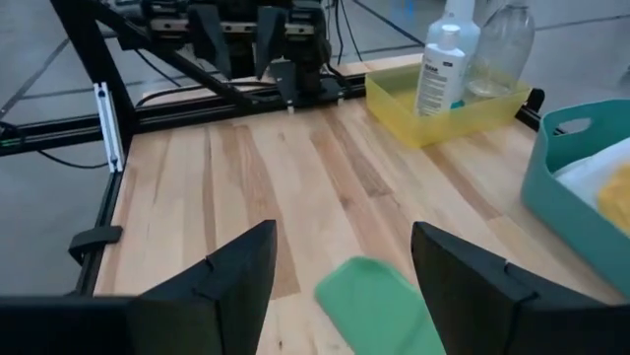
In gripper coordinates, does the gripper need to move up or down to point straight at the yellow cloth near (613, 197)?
down
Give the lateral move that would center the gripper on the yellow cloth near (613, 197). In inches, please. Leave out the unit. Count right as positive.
12.9
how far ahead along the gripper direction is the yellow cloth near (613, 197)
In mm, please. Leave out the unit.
236
